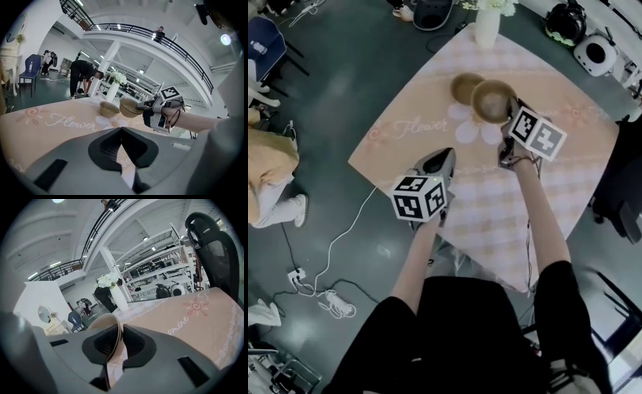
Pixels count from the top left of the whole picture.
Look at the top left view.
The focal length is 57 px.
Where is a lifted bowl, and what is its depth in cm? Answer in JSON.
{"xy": [129, 108], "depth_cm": 28.6}
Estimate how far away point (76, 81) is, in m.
1.199
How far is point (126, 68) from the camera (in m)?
2.118
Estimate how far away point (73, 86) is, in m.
1.208
